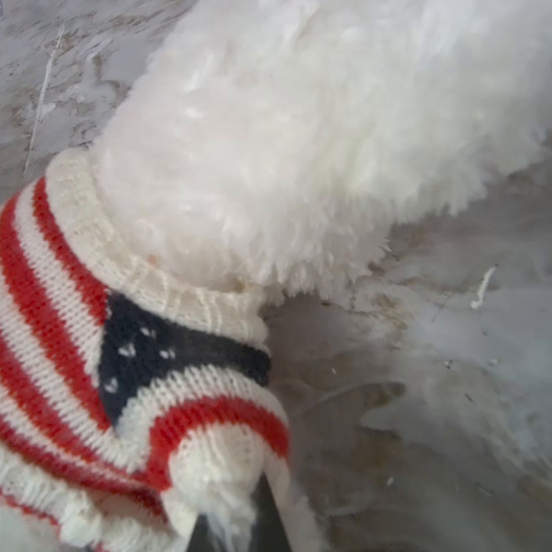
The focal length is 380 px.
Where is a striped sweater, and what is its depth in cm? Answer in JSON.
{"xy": [90, 372], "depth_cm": 9.5}
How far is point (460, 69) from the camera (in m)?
0.087
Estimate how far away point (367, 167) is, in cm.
9.6
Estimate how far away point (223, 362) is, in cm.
9.1
